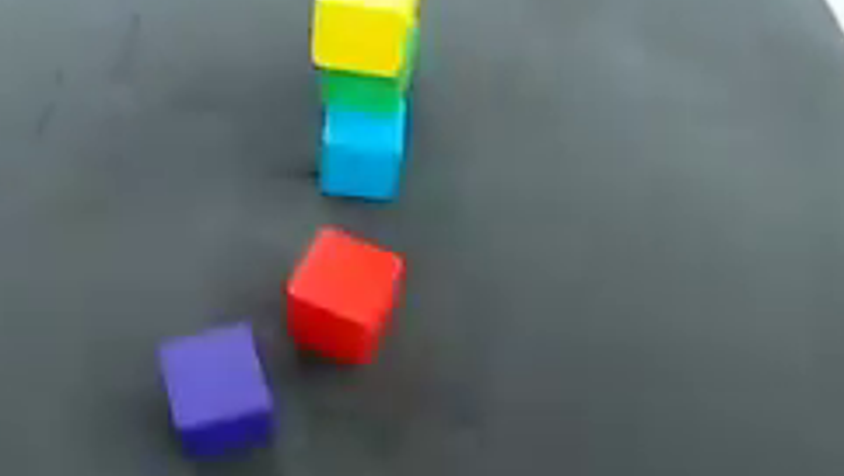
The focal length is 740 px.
(1) If the purple cube @ (218, 393) were slid straight up to the top edge of the photo, would it still be in the right half?
Solution: no
(2) In a Ken Burns effect going from the purple cube @ (218, 393) to the end blue cube @ (365, 141), does the view drift left or right?
Solution: right
(3) Trimming the image upward from its lower edge, which of the end blue cube @ (365, 141) or the red cube @ (344, 288) is the last to be trimmed off?
Solution: the end blue cube
